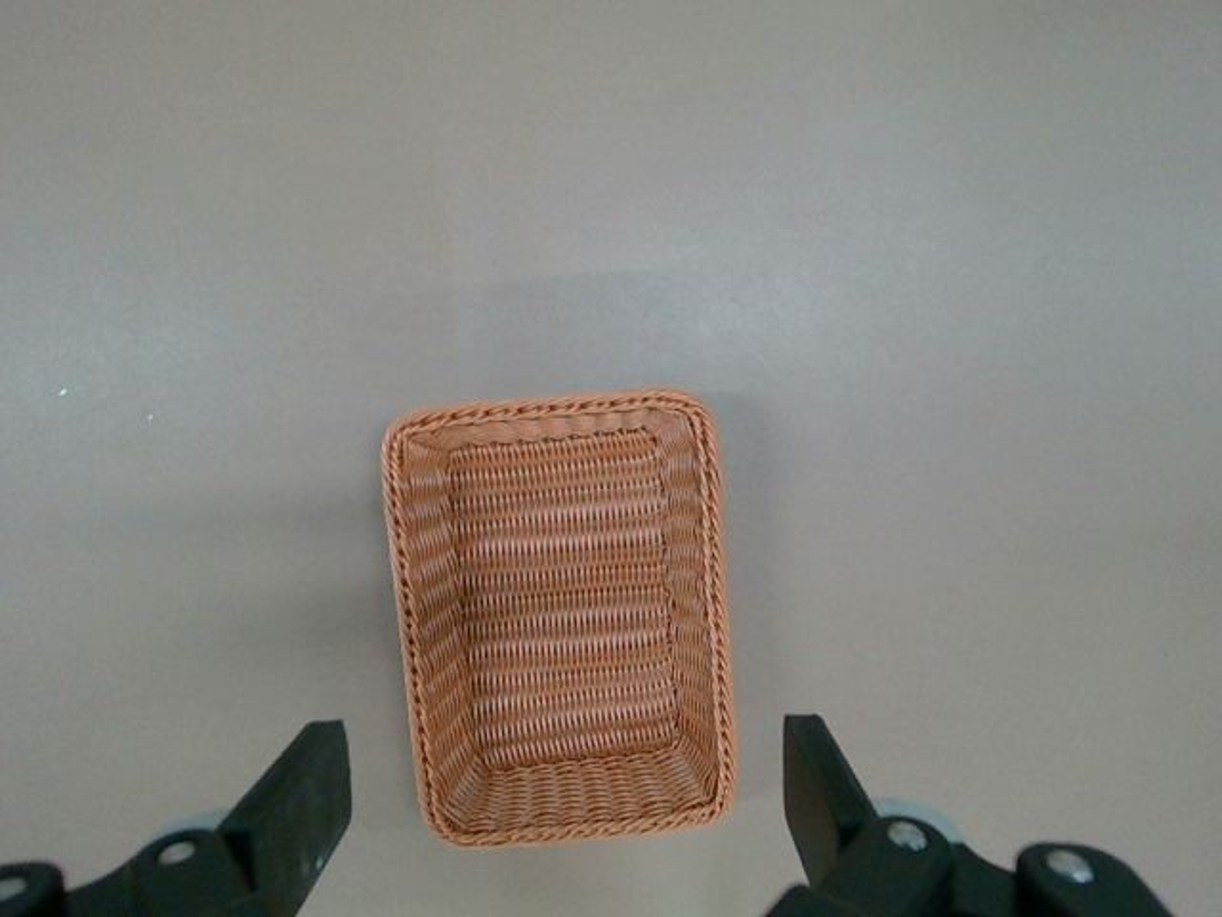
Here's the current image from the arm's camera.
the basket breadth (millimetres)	244
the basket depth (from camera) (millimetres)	598
